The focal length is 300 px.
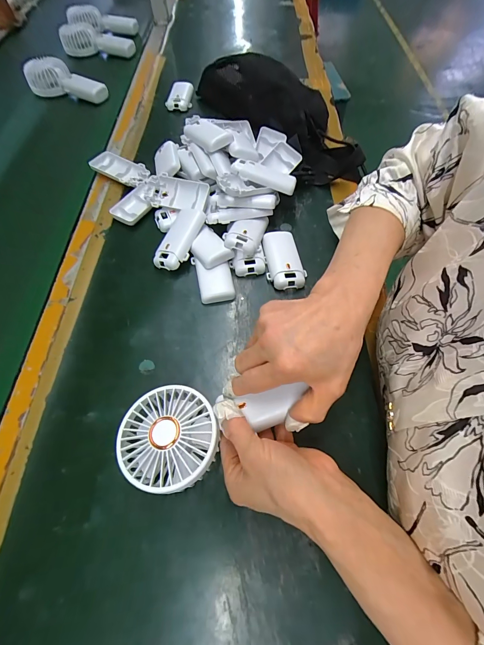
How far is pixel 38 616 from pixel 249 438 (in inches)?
8.53

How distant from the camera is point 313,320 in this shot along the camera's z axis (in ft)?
0.73

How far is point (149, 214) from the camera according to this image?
43.9 cm

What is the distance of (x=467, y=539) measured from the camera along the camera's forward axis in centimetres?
15.6

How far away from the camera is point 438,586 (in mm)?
187

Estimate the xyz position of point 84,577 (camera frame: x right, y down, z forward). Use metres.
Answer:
(-0.129, 0.208, 0.241)

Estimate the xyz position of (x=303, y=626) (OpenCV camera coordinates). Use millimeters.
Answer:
(47, 233, 227)

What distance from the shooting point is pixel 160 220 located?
1.410ft

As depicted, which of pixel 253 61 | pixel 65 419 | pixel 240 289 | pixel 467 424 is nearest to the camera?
pixel 467 424

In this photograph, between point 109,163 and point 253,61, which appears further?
point 253,61

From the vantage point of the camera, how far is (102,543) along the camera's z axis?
0.25 meters

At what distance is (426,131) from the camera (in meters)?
0.29

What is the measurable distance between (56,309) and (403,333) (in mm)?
380

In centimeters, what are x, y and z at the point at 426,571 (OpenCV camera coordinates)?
(11.9, 16.1, 19.1)

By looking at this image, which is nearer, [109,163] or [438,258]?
[438,258]

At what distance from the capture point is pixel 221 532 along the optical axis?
0.837 ft

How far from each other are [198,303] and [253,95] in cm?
41.4

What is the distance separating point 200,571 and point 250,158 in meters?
0.49

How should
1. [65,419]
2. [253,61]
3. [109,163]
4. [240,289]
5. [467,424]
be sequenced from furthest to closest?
1. [253,61]
2. [109,163]
3. [240,289]
4. [65,419]
5. [467,424]

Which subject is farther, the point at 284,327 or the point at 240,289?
the point at 240,289

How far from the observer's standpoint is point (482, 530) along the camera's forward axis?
15.1 centimetres

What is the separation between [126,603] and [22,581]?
88 mm

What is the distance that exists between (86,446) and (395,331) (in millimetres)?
304
